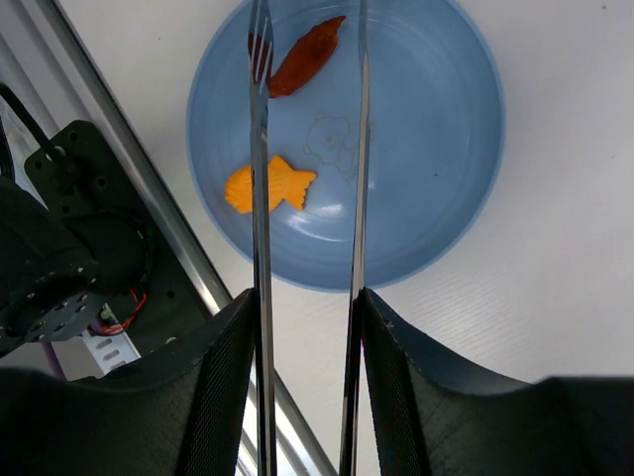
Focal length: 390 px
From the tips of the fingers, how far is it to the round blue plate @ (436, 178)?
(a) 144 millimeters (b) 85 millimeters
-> a
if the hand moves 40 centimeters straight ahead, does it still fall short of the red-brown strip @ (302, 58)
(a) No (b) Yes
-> a
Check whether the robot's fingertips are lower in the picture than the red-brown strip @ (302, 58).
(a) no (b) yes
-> b
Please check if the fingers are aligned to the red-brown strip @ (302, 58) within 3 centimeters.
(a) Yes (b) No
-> a
